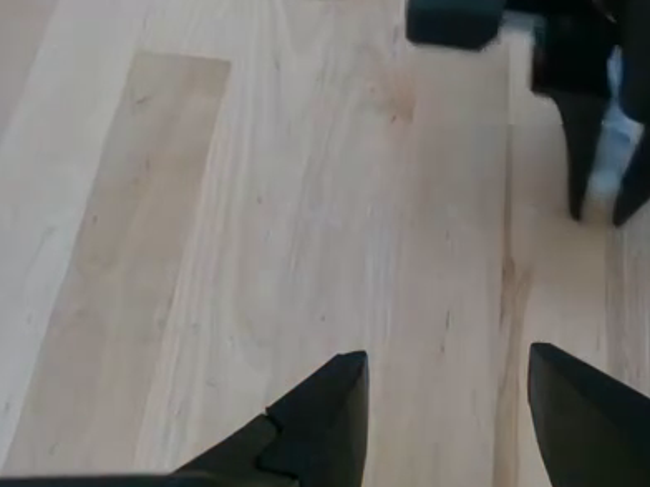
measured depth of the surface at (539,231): 23.6 cm
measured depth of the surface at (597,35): 17.4 cm
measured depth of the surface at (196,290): 23.6 cm
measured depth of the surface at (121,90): 27.6 cm
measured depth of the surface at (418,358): 21.9 cm
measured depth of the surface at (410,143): 25.6 cm
